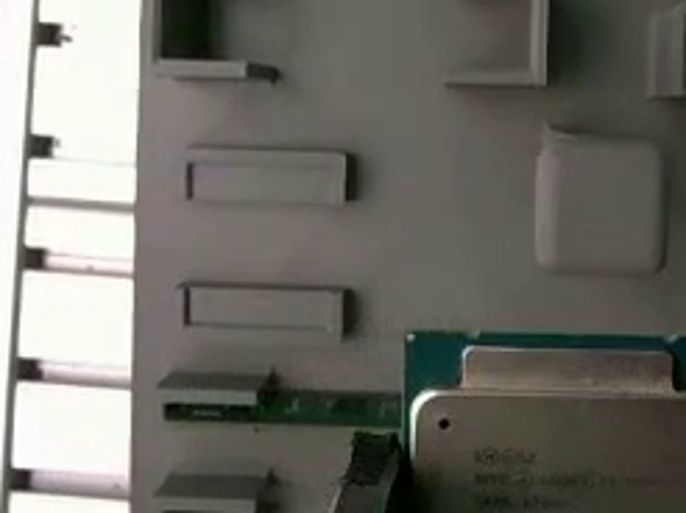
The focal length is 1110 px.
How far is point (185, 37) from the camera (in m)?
0.363
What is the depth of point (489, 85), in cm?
38.1
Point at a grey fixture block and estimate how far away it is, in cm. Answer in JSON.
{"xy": [218, 174], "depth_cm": 37.2}
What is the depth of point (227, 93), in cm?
38.2
